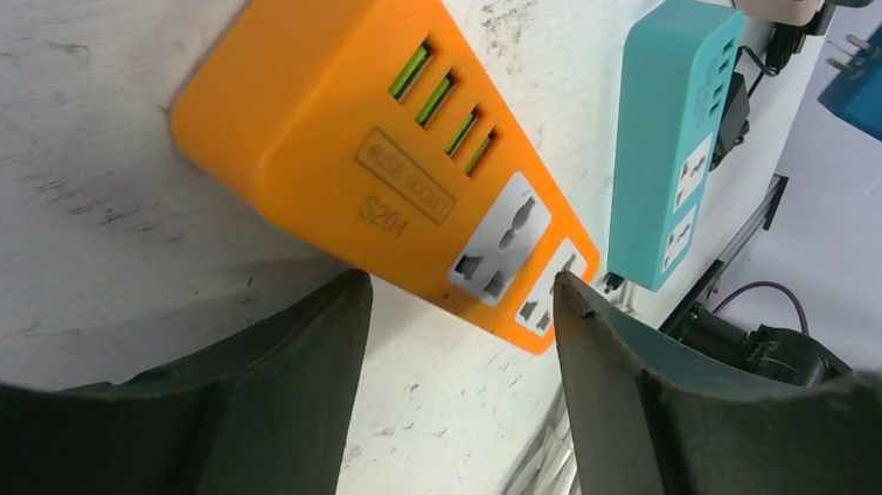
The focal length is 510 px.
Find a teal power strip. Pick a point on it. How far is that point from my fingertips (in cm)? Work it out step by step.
Where the fingertips would meet: at (458, 278), depth ≈ 14.9 cm
Teal power strip: at (680, 48), depth ≈ 20.0 cm
Forward = object depth − fingertip depth = 20.0 − 14.9 = 5.1 cm
Right of the fingertips ≈ 8.7 cm
Down from the fingertips ≈ -8.6 cm
Distance = √(forward² + right² + down²) = √(5.1² + 8.7² + (-8.6)²) = 13.3 cm
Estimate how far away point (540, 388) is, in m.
0.31
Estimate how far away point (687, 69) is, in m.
0.20
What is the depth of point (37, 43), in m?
0.08
